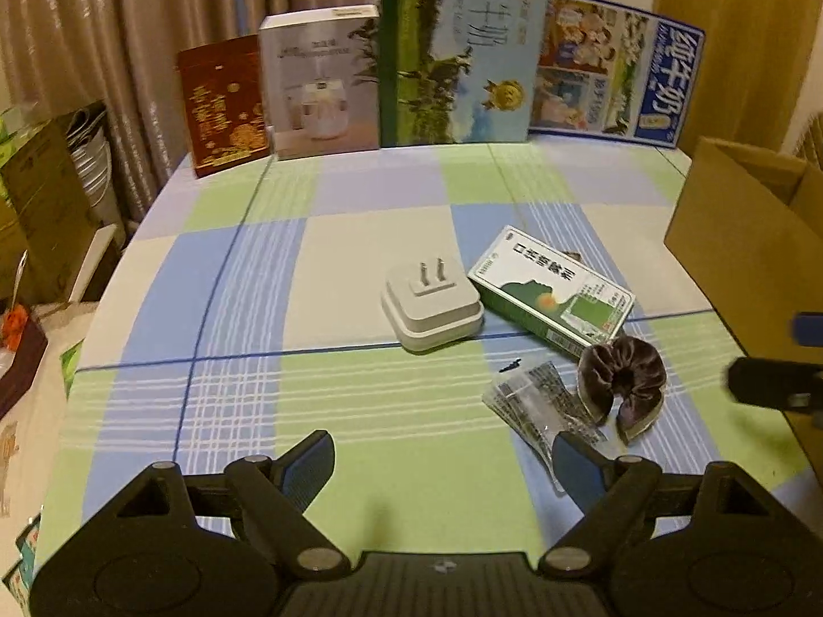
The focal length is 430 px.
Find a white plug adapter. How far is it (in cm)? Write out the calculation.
Position in the image: (431, 305)
Endpoints: (387, 316), (474, 287)
Size in the image = sqrt((474 - 387)**2 + (316 - 287)**2) = 92 px
Real size ~ 6.4 cm
Depth = focal length * real size / size in the image = 430 * 6.4 / 92 = 29.9 cm
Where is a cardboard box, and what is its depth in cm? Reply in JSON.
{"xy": [769, 239], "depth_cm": 25.4}
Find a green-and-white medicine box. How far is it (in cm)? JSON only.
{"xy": [529, 282], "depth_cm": 29.4}
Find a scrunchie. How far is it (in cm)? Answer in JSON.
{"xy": [627, 367], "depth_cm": 24.5}
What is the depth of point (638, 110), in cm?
53.3
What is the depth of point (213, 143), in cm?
42.7
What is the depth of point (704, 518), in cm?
6.4
